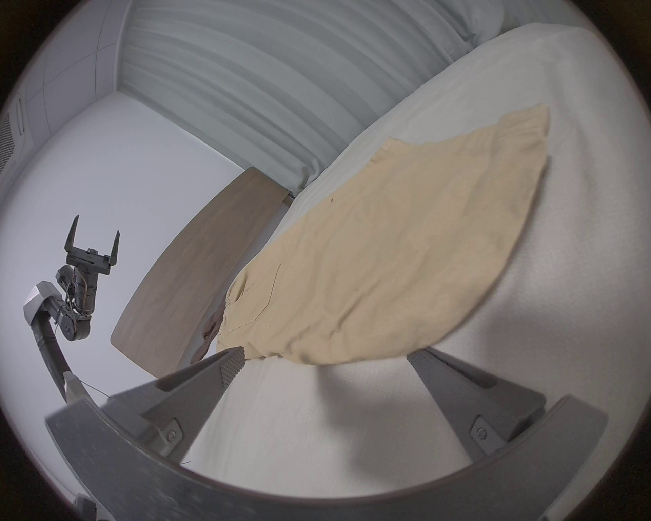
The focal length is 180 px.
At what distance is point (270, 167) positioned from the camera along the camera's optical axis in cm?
118.6

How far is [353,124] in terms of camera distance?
2.833 ft

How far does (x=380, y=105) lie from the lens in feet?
2.358

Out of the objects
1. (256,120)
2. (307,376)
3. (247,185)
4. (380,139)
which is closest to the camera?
(307,376)

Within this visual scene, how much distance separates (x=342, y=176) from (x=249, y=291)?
37.8 cm

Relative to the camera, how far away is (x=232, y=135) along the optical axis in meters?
1.033

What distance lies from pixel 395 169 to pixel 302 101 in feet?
3.421

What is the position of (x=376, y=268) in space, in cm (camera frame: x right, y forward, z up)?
(3.4, 11.4, -0.4)

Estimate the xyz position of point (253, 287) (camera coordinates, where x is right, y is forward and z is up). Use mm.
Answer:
(-138, 322, -51)

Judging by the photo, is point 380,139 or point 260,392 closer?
point 260,392

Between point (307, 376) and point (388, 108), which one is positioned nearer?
point (307, 376)

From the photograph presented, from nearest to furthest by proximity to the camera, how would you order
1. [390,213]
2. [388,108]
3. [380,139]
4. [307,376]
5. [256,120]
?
1. [307,376]
2. [390,213]
3. [380,139]
4. [388,108]
5. [256,120]

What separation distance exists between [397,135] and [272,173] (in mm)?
1158

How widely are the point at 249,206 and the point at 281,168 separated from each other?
363mm

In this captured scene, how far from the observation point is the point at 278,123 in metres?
0.934

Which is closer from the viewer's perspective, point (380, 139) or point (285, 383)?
point (285, 383)

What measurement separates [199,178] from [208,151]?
11.63 inches

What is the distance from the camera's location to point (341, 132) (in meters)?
0.906

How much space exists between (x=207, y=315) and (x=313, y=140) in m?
1.220

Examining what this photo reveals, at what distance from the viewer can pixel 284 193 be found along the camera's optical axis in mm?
1340

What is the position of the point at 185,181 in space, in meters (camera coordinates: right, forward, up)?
(-0.984, 0.975, 0.562)

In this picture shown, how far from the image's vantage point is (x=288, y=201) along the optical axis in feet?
4.453

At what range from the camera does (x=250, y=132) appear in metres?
1.005
